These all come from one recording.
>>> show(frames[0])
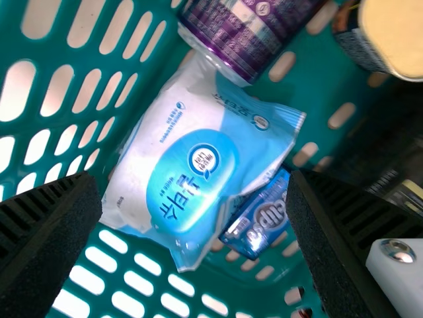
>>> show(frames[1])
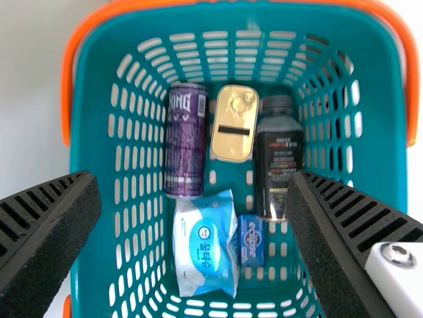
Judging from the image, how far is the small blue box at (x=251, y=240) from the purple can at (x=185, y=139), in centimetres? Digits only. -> 17.3
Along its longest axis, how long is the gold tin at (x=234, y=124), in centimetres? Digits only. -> 10.4
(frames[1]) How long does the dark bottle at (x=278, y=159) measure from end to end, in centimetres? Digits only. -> 16.5
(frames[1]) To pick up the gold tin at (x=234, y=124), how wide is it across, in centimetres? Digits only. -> 5.7
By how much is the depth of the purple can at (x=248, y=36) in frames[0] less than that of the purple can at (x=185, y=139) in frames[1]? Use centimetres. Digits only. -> 22.1
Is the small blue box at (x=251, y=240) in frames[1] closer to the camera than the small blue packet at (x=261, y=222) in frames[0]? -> no
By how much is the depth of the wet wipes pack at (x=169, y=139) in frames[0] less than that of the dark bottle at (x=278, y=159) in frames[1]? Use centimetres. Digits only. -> 17.1
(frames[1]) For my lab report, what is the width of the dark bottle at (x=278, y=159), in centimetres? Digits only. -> 6.3
